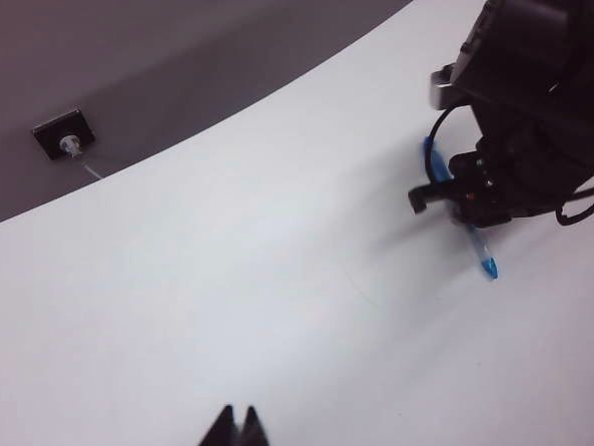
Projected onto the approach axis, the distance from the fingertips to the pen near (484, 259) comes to 28.5 cm.
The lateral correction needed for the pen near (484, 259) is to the right.
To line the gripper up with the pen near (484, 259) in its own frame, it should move 18.7 cm to the right and 13.1 cm down.
